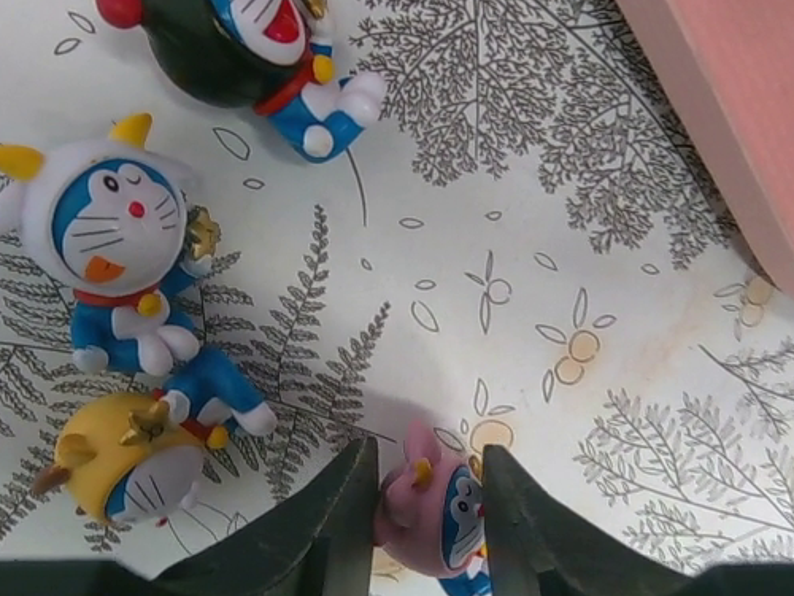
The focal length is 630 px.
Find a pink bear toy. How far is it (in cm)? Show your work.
Position in the image: (431, 526)
Opposite edges: (406, 567), (460, 457)
Span in the image = √((460 − 406)² + (567 − 457)²) = 123 px
Actual span ≈ 2.9 cm
Distance = focal length × actual span / span in the image = 630 × 2.9 / 123 = 14.9 cm
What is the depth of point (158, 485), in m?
0.125
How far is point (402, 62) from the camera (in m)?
0.139
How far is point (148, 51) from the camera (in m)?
0.124
